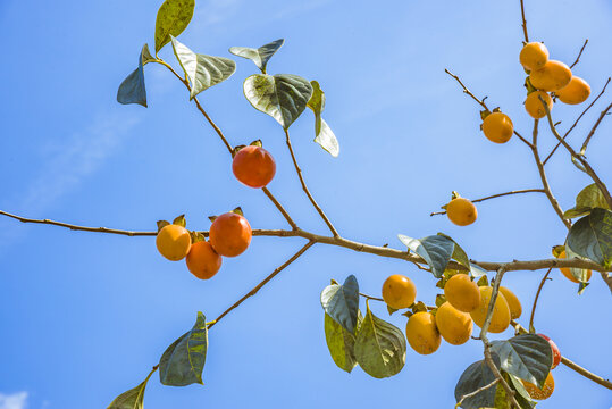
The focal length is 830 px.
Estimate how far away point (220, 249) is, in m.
1.023
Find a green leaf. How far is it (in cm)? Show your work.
Location: (185, 357)
Edges: (169, 385), (204, 317)
Apparent span = √((204 - 169)² + (385 - 317)²) = 76 px
Real span ≈ 9.2 cm
Distance from the camera = focal length · real span / apparent span = 830 · 9.2 / 76 = 100.5 cm
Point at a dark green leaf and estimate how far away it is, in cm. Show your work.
Location: (379, 347)
Edges: (367, 307), (388, 375)
Apparent span = √((388 - 367)² + (375 - 307)²) = 71 px
Real span ≈ 9.2 cm
Distance from the camera = focal length · real span / apparent span = 830 · 9.2 / 71 = 107.5 cm
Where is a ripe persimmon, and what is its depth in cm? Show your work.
Location: (497, 311)
Edges: (481, 286), (501, 332)
Apparent span = √((501 - 481)² + (332 - 286)²) = 50 px
Real span ≈ 6.0 cm
Distance from the camera = focal length · real span / apparent span = 830 · 6.0 / 50 = 99.6 cm
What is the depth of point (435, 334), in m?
1.060
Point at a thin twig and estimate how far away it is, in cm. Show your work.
Location: (496, 197)
Edges: (429, 215), (543, 189)
Apparent span = √((543 - 429)² + (215 - 189)²) = 117 px
Real span ≈ 17.3 cm
Distance from the camera = focal length · real span / apparent span = 830 · 17.3 / 117 = 122.7 cm
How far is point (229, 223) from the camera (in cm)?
101.7
